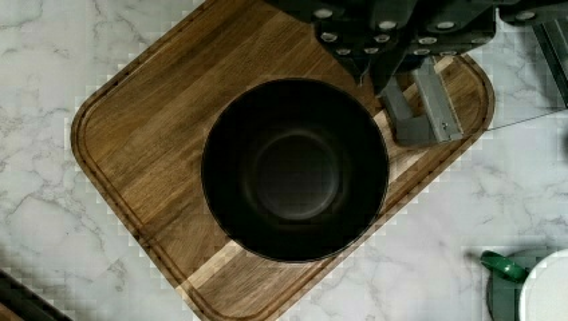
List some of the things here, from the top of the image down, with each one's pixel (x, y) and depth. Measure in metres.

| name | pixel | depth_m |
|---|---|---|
| wooden cutting board | [139, 137] | 0.450 |
| black bowl | [295, 170] | 0.430 |
| green mug | [529, 285] | 0.344 |

